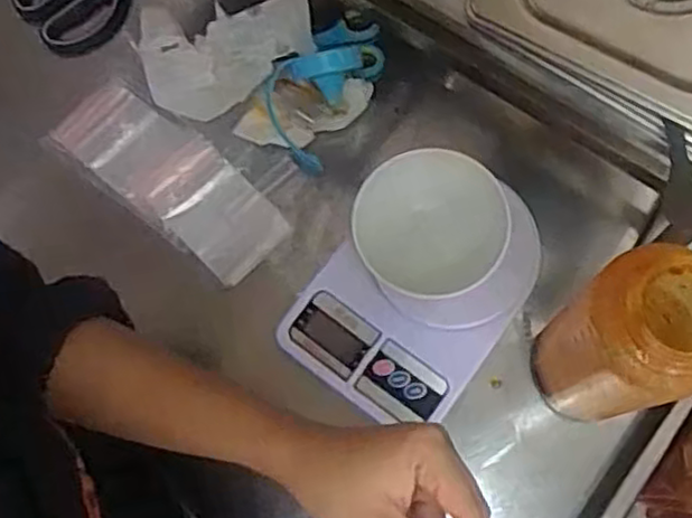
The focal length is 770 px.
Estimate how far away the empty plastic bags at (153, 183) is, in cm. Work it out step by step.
Endpoints: (77, 104), (268, 256)
Physical size ≈ 19.8 cm
Size in pixels = sqrt((268 - 77)^2 + (256 - 104)^2) = 244 px
Distance from the camera = focal length * physical size / size in pixels = 770 * 19.8 / 244 = 62.5 cm
